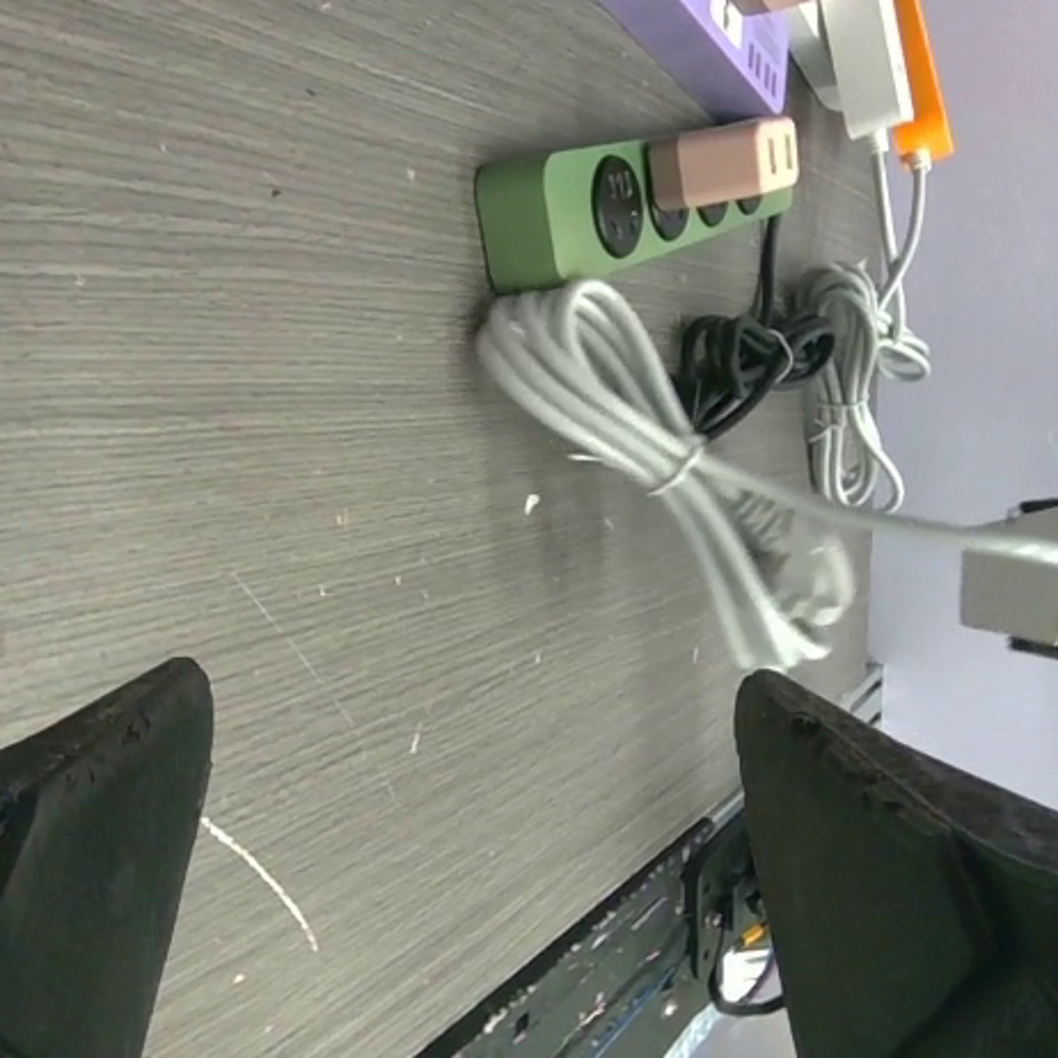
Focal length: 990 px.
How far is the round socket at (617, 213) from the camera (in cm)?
35.6
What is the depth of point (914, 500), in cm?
80.8
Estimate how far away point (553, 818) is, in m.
0.418
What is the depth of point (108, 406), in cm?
23.4
